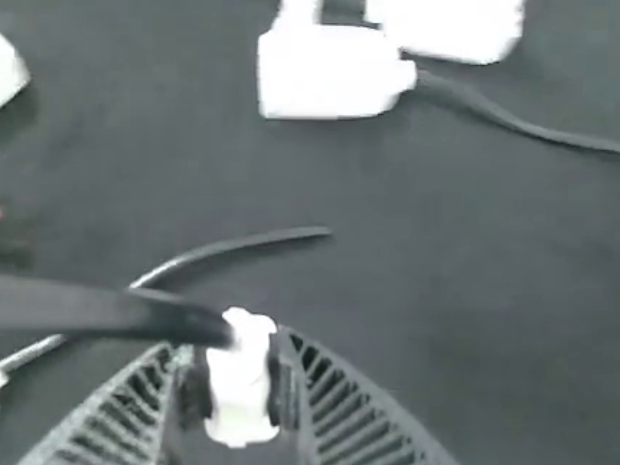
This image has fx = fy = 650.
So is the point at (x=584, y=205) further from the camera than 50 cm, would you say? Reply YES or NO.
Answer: NO
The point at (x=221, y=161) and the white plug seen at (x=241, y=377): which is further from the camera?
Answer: The point at (x=221, y=161)
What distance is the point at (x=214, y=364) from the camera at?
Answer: Around 11.8 cm
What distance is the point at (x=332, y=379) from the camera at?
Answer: Around 11.5 cm
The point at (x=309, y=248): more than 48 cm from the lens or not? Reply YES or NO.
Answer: NO
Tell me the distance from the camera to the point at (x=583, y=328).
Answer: Around 24.6 cm
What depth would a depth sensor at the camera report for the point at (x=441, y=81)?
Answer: Around 27.1 cm
